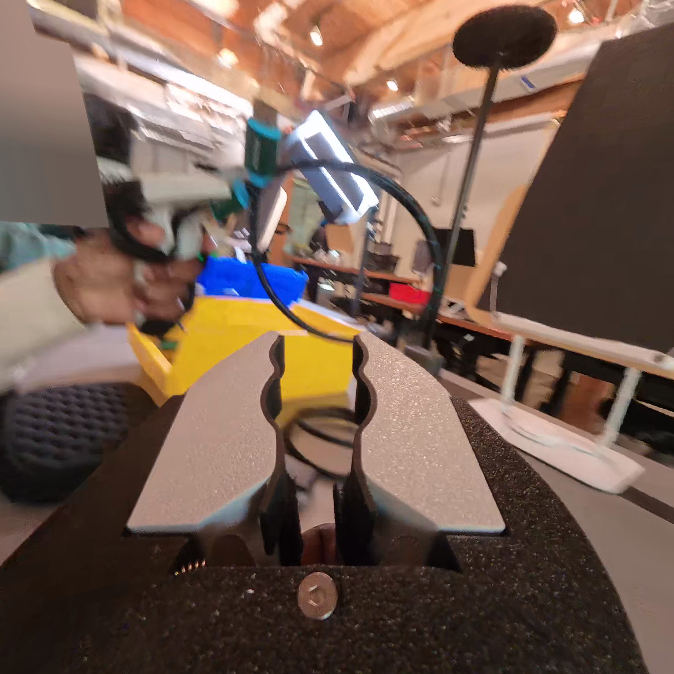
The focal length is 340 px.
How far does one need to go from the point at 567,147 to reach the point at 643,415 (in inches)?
62.57

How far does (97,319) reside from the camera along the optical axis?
278 millimetres

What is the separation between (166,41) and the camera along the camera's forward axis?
3.839 metres

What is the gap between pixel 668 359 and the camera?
1.286 feet

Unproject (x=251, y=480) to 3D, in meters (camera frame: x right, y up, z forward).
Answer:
(-0.018, -0.030, 0.069)

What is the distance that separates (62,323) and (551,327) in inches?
22.16

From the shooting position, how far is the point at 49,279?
0.265m

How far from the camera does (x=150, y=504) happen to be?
0.063m

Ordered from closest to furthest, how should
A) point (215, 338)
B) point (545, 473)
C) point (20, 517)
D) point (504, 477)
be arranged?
point (504, 477) < point (20, 517) < point (215, 338) < point (545, 473)

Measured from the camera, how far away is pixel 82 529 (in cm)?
5.8

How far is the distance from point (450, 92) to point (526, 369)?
10.012 ft

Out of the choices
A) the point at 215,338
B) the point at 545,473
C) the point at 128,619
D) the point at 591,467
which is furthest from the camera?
the point at 591,467

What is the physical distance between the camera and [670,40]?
505 millimetres

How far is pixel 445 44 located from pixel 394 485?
15.105 feet

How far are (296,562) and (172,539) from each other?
152mm

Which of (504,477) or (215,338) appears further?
(215,338)

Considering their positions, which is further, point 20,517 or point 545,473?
point 545,473

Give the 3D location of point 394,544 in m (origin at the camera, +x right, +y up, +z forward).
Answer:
(0.010, -0.037, 0.059)

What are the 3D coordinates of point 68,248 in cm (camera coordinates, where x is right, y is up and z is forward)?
(-61.5, 19.7, 77.7)

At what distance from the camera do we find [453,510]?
0.065 m

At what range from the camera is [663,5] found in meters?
2.242

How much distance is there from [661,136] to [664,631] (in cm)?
54.7

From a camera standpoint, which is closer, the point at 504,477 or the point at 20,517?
the point at 504,477
